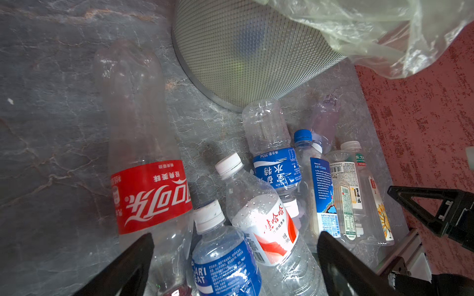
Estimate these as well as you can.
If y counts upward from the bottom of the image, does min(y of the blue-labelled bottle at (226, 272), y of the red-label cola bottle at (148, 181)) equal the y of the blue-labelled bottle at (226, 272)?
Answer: Yes.
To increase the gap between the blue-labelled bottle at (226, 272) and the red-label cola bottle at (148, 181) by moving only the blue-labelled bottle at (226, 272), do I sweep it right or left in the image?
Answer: Right.
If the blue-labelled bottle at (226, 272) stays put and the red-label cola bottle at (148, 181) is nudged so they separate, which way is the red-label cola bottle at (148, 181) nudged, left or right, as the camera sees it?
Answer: Left.
